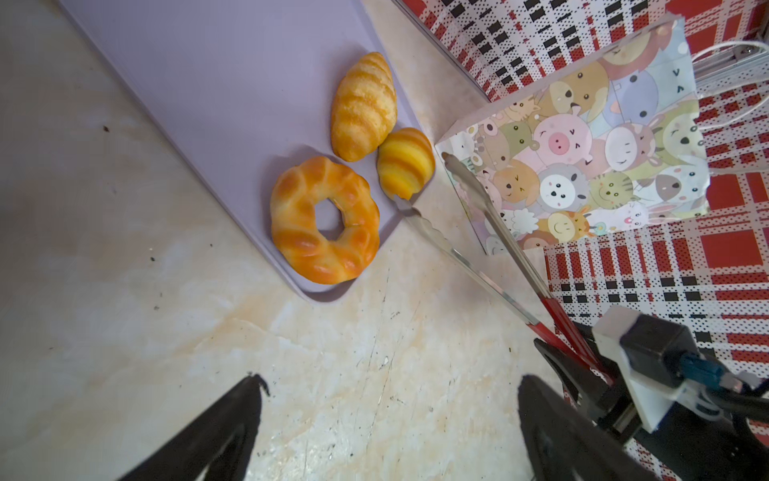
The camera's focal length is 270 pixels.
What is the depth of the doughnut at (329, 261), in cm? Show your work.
Actual span ≈ 9.6 cm
Edge pixels: (302, 164), (347, 279)
Apparent span = √((347 - 302)² + (279 - 164)²) = 123 px
Depth = focal length · actual span / apparent span = 270 · 9.6 / 123 = 21.1 cm
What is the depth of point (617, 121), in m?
0.285
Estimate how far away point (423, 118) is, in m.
0.410
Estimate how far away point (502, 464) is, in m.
0.412
